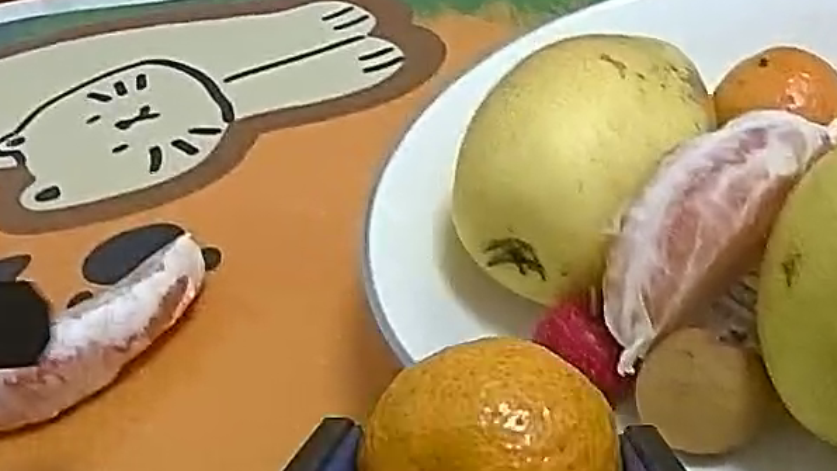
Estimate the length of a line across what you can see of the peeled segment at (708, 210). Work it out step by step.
Actual size ≈ 6.3 cm
Edge pixels: (612, 334), (787, 111)
Apparent size = √((787 − 612)² + (334 − 111)²) = 283 px
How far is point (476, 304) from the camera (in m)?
0.250
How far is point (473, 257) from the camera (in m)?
0.247
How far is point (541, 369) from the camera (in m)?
0.127
